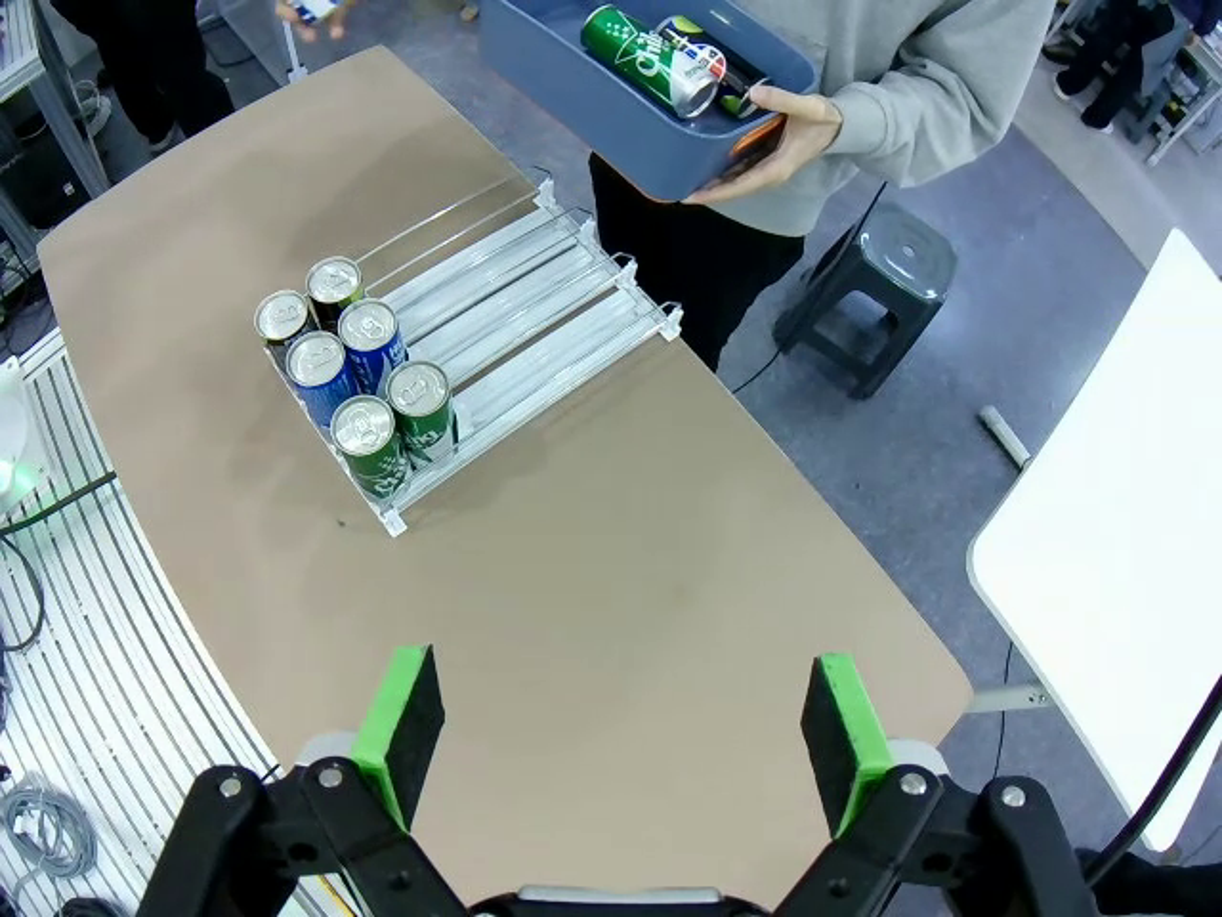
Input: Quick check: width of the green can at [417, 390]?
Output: 47 mm.
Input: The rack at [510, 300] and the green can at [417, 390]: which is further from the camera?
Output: The rack.
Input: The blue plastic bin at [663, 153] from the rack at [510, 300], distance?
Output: 274 mm.
